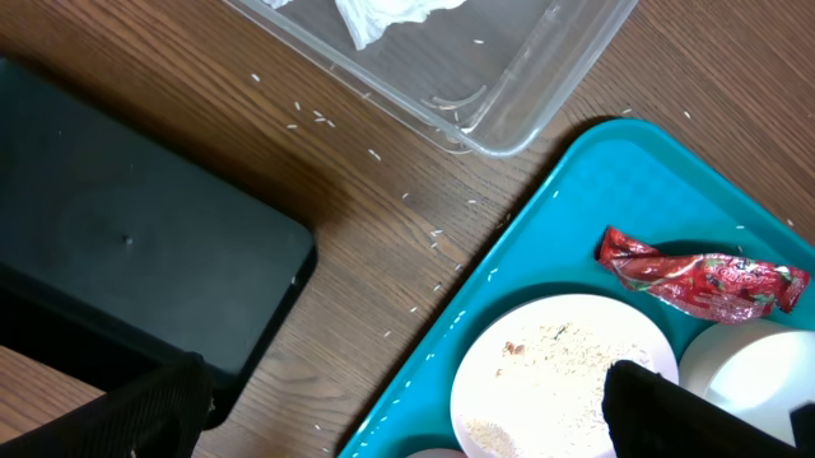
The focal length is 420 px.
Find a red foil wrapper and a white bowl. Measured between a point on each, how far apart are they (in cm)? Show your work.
Red foil wrapper: pixel (726, 288), depth ≈ 30.0 cm
White bowl: pixel (573, 307), depth ≈ 32.3 cm
Gap in the image plane ≈ 10.5 cm
Depth gap = 32.3 − 30.0 = 2.3 cm
Straight-line distance = √(gap in the image plane² + depth gap²) = √(10.5² + 2.3²) = 10.7 cm
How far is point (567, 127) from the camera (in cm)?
30.6
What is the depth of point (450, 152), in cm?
30.7
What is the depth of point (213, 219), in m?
0.309
